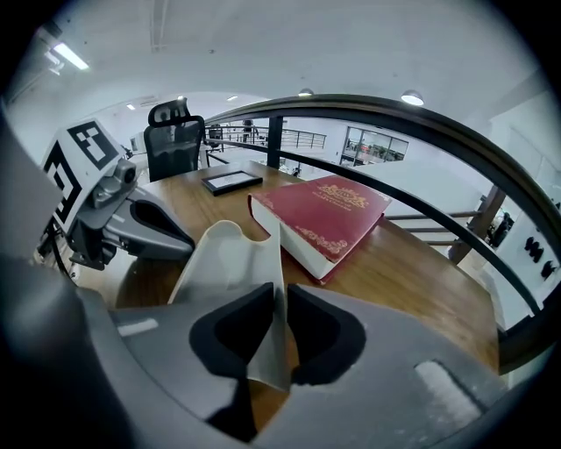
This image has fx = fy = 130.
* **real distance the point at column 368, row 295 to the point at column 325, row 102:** 490 mm
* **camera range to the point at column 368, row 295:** 132 mm
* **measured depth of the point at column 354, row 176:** 370 mm
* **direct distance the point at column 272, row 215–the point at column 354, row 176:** 335 mm
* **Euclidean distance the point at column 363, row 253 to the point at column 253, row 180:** 321 mm
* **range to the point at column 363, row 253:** 186 mm
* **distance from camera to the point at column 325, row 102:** 312 mm
